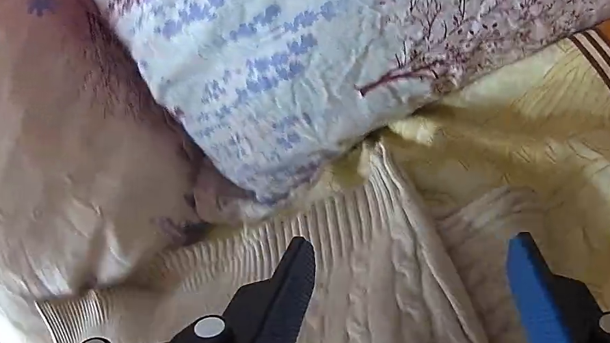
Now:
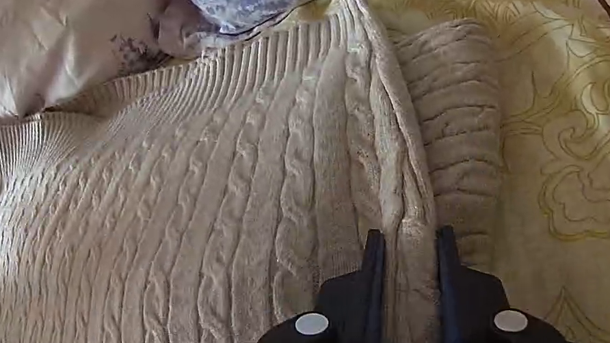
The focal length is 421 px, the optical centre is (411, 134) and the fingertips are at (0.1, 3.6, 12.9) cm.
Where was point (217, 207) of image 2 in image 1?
out of view
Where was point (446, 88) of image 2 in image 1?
[500, 275]
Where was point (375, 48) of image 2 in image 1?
[419, 236]
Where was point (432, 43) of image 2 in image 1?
[477, 223]
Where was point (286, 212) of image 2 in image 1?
out of view
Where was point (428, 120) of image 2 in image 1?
[488, 313]
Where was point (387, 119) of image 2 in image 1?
[446, 326]
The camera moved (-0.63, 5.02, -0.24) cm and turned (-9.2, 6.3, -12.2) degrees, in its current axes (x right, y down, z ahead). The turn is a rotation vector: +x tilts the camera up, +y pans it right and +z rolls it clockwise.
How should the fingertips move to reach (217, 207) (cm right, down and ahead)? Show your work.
Same point in image 1: out of view, so can't triangulate
Estimated depth ~ 14.9 cm
Right of the camera ~ -7.5 cm
Down from the camera ~ 2.8 cm
Offset = (right, down, depth) - fingertips = (-7.5, 2.8, 14.9) - (0.1, 3.6, 12.9) = (-7.6, -0.8, 2.0) cm
Between the fingers? no
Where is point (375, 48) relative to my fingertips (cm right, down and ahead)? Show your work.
Same point in image 1: (419, 236)
Lens distortion: small
With the camera's turn undone = (419, 236) rotated by (9.2, -6.3, 12.2) degrees = (359, 162)
Shift in y = 162 - 48 = 114 px
Pixels from centre = 162 - 134 = 28 px
Depth = (focal length * move down - pixels from centre * move ahead) / shift = (421 * 5.02 - 28 * (-0.24)) / 114 = (2113.42 - (-6.72)) / 114 = 2120.14 / 114 = 18.6 cm
Right of the camera = (x - centre x) * depth / focal length = (375 - 411) * 18.6 / 421 = -1.6 cm
Down from the camera = (y - centre y) * depth / focal length = (48 - 134) * 18.6 / 421 = -3.8 cm
Offset = (right, down, depth) - fingertips = (-1.6, -3.8, 18.6) - (0.1, 3.6, 12.9) = (-1.7, -7.4, 5.7) cm
Between the fingers? no
